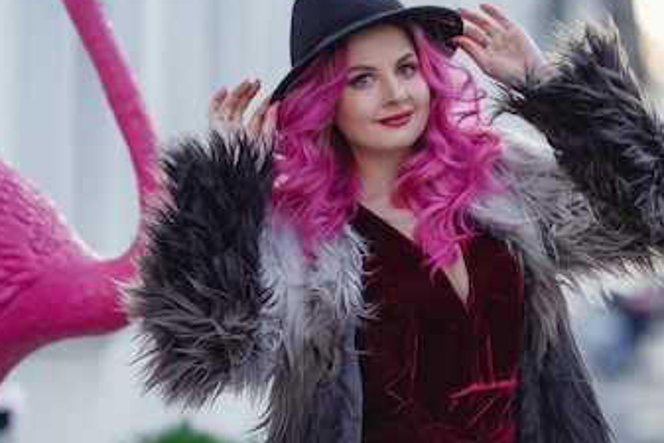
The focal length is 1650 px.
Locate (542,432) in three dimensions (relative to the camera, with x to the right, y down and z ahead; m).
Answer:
(0.45, 0.45, 3.53)

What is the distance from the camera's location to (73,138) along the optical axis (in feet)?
22.9

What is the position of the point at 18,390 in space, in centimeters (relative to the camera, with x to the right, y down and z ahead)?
(-99, 54, 525)

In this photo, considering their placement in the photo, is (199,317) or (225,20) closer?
(199,317)

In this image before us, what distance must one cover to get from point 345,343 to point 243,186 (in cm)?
38

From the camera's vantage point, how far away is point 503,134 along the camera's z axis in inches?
146

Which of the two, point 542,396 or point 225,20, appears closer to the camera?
point 542,396

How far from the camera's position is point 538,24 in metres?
24.8

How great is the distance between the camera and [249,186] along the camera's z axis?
3.27 metres

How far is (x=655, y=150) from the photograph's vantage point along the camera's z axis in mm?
3487

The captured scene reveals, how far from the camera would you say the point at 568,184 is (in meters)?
3.58

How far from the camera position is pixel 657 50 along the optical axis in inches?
1980

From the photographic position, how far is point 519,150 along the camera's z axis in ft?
12.1

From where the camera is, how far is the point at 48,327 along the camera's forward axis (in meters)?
3.76

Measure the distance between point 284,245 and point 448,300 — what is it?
35 centimetres

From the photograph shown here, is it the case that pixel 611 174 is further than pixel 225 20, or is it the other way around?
pixel 225 20

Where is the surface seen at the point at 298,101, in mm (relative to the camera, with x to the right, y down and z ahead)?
(-70, -252, 3455)

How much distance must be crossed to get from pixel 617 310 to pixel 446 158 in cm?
1787

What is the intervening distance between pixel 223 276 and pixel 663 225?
0.96m

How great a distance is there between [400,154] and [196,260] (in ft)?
1.85

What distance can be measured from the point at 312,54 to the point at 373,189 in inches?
13.8
